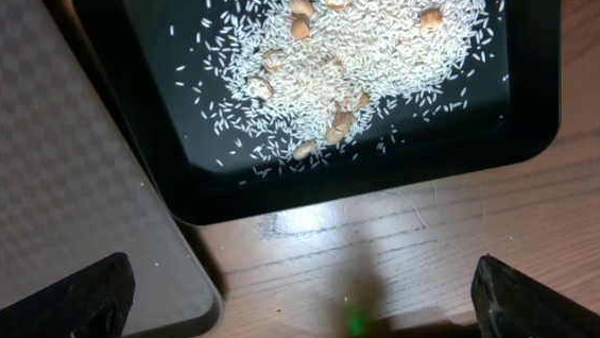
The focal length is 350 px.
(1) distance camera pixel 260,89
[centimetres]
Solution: 25.0 cm.
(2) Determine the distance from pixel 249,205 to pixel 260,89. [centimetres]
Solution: 9.1 cm.
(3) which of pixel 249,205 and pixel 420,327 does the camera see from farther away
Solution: Pixel 420,327.
